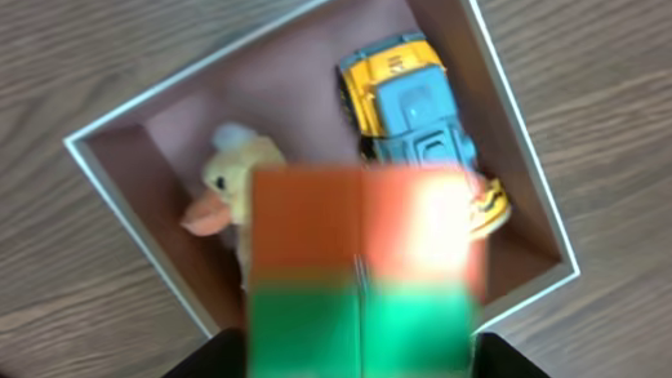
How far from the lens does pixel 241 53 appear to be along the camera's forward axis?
0.22m

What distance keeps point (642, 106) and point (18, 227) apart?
0.45m

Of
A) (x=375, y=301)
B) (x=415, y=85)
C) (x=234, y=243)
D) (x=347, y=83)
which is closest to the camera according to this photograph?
(x=375, y=301)

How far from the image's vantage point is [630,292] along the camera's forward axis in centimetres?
34.0

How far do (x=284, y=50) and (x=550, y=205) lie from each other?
7.32 inches

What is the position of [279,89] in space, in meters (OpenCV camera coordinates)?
(-0.037, -0.065, 0.279)

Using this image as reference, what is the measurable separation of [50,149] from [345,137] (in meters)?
0.19

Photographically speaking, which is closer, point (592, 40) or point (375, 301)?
point (375, 301)

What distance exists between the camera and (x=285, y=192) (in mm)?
94

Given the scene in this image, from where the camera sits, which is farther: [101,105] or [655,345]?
[655,345]

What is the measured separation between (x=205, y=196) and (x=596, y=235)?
299mm

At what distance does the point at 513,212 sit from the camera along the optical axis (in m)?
0.27

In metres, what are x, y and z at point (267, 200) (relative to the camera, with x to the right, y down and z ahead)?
(-0.015, 0.003, 0.094)

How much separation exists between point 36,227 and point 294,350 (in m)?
0.27

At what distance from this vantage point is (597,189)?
313 mm

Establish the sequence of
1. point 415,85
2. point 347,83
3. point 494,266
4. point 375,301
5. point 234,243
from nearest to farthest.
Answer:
point 375,301
point 415,85
point 347,83
point 494,266
point 234,243

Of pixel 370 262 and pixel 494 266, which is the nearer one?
pixel 370 262

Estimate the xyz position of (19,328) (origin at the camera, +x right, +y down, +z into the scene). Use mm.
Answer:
(-221, 98, 305)

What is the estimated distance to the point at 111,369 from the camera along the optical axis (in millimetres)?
318

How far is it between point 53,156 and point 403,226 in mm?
271

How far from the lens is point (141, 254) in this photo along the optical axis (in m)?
0.30

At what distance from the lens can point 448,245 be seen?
93 mm

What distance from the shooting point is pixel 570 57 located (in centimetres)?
28.7
